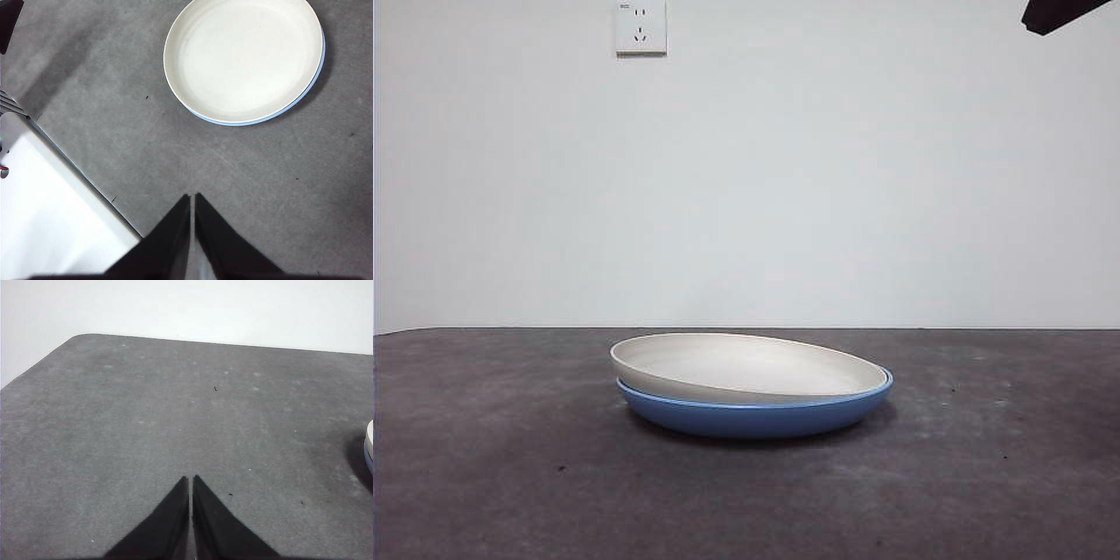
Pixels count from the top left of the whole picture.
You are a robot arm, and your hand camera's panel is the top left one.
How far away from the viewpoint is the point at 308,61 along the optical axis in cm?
32.3

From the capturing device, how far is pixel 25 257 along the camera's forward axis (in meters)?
0.386

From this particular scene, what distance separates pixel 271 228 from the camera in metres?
0.298

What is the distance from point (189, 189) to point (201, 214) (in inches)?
9.69

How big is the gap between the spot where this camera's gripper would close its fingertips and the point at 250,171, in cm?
21.3

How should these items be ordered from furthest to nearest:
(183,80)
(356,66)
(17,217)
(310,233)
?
1. (17,217)
2. (183,80)
3. (356,66)
4. (310,233)

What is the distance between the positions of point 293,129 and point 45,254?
380 mm

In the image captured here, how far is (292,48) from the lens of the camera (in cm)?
34.3

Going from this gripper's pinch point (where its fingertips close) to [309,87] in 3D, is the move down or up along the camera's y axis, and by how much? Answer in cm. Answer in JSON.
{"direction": "up", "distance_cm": 8.9}

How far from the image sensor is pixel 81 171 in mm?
402

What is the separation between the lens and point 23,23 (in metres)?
0.557

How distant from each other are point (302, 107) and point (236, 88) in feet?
0.286

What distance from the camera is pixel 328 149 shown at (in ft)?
0.988

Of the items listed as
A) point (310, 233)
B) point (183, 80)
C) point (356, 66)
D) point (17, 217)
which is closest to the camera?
point (310, 233)

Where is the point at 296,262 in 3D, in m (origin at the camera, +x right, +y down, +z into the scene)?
(0.112, 0.131, 0.282)

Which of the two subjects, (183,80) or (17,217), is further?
(17,217)

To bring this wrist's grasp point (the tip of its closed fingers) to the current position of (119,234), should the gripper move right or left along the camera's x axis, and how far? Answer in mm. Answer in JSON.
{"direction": "left", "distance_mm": 96}

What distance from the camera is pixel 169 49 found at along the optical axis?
38.7cm

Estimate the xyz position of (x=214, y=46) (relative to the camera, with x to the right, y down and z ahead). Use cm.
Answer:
(3.4, -13.5, 38.4)

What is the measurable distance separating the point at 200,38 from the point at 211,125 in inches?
5.42

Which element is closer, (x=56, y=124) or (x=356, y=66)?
(x=356, y=66)

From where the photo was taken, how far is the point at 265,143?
327mm

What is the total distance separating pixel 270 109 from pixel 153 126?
0.544 feet

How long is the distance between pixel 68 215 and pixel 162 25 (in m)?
0.329

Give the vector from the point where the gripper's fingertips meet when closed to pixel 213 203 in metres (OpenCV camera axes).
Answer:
(0.027, 0.050, 0.204)

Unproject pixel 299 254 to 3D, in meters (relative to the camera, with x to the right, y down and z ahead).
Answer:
(0.116, 0.123, 0.283)
